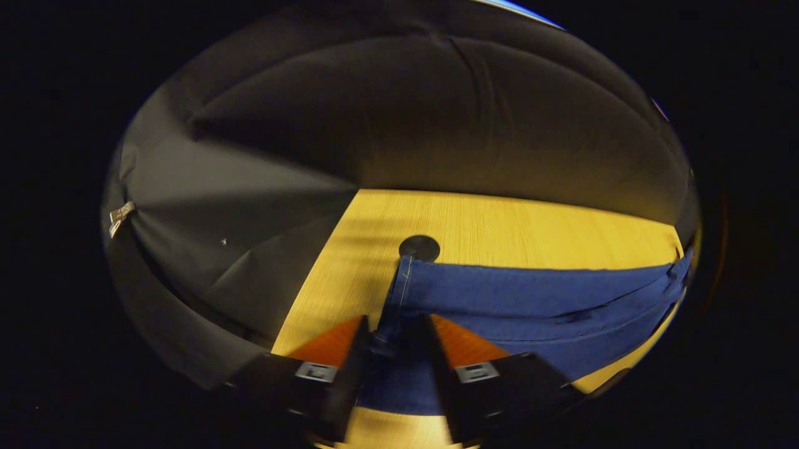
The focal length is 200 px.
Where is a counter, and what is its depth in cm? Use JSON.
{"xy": [512, 231], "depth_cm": 28.7}
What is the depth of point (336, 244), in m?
0.311
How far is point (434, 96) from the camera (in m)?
0.156
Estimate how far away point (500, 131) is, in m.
0.181
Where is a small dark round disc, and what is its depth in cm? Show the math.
Position in the image: (420, 247)
Opposite edges: (400, 243), (440, 251)
Apparent size = sqrt((440 - 400)**2 + (251 - 243)**2) = 41 px
Actual size ~ 5.9 cm
Distance = focal length * actual size / apparent size = 200 * 5.9 / 41 = 28.8 cm
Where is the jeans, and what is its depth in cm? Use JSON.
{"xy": [537, 299], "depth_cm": 19.3}
